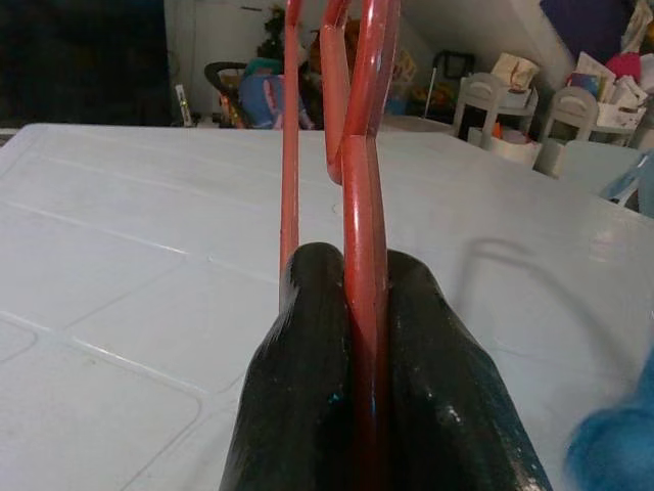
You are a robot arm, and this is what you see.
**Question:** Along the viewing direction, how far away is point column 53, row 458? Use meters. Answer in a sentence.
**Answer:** Relative to the camera, point column 53, row 458 sits at a depth of 0.170 m.

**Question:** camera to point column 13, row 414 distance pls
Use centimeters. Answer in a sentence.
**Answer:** From where the picture was taken, point column 13, row 414 is about 18.6 cm away.

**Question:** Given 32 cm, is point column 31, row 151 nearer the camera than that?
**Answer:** no

